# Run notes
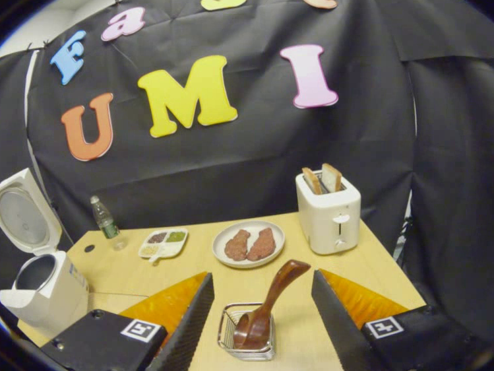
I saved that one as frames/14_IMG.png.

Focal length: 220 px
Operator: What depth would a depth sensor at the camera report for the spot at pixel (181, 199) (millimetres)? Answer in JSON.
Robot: {"result_mm": 829}
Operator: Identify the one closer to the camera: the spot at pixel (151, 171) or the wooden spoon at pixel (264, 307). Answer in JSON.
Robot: {"result": "wooden spoon at pixel (264, 307)"}
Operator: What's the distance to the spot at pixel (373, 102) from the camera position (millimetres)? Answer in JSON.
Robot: {"result_mm": 671}
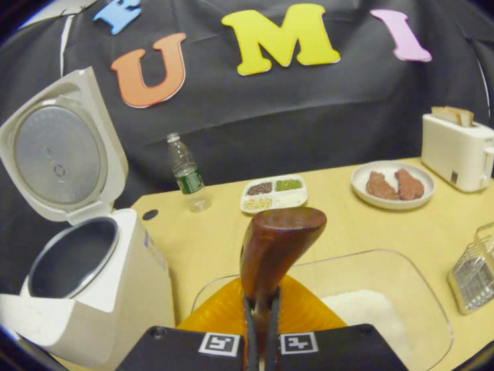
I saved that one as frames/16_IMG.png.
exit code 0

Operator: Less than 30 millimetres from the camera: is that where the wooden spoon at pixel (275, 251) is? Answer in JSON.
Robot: {"result": false}
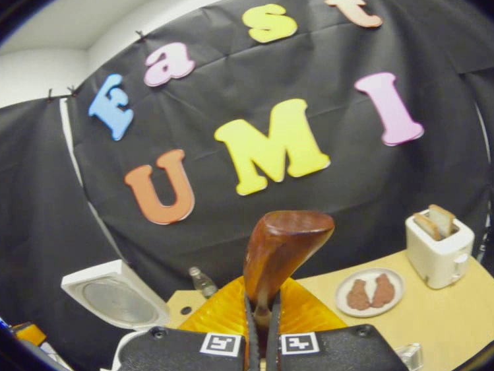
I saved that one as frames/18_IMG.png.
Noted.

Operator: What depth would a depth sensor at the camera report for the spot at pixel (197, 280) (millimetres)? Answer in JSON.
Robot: {"result_mm": 585}
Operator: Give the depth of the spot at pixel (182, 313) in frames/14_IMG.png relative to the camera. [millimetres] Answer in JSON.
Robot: {"result_mm": 84}
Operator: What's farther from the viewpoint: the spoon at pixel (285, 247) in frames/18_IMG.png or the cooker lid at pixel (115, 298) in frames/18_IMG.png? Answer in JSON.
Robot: {"result": "cooker lid"}
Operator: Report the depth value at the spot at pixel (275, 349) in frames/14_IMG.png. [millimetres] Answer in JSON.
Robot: {"result_mm": 244}
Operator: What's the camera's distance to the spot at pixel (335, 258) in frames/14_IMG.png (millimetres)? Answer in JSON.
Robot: {"result_mm": 438}
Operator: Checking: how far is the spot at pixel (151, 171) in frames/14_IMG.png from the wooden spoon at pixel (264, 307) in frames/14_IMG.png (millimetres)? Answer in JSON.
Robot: {"result_mm": 733}
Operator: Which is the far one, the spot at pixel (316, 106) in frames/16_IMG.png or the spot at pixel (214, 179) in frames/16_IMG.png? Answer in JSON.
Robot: {"result": "spot at pixel (214, 179) in frames/16_IMG.png"}
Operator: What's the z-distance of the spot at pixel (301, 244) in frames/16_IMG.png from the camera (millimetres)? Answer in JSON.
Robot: {"result_mm": 77}
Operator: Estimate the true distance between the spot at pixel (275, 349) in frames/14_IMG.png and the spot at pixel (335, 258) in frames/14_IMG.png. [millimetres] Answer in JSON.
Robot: {"result_mm": 276}
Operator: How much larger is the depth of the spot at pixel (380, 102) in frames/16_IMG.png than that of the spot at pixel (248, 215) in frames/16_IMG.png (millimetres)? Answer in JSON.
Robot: {"result_mm": 93}
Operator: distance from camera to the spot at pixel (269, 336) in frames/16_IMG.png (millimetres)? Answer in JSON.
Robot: {"result_mm": 65}
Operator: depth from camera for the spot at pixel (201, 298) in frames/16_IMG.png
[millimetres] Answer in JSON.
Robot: {"result_mm": 279}
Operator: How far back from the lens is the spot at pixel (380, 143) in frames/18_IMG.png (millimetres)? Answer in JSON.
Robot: {"result_mm": 622}
